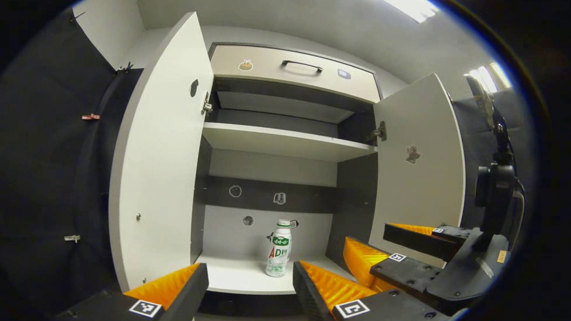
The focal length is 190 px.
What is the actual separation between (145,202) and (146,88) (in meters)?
0.15

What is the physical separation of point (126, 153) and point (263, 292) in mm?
459

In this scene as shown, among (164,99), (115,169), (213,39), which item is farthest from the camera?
(213,39)

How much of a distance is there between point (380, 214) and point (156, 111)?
1.709 ft

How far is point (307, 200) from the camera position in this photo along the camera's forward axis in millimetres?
686

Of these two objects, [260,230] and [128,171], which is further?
[260,230]

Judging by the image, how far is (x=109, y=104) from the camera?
630 millimetres

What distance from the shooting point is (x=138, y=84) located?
0.14 m

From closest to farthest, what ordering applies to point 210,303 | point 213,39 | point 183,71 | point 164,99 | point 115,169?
point 115,169 → point 164,99 → point 183,71 → point 210,303 → point 213,39

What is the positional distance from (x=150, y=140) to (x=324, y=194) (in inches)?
25.19

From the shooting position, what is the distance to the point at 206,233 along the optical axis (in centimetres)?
57.2

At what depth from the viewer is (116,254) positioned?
4.06 inches

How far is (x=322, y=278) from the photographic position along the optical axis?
10.1 cm

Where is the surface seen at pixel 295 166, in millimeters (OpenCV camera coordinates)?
(36, 23, 695)

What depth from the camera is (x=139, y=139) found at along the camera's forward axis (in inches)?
5.90

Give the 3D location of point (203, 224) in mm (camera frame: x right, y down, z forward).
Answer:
(-282, 256, 571)

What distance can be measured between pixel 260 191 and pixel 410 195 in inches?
18.93

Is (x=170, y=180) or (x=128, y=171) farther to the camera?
(x=170, y=180)

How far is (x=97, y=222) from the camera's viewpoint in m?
0.51

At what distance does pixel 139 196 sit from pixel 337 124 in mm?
750

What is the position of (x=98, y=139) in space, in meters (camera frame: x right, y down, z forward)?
(-0.922, -0.156, 0.581)

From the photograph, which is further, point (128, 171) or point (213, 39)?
point (213, 39)

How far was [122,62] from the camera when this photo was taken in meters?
0.70
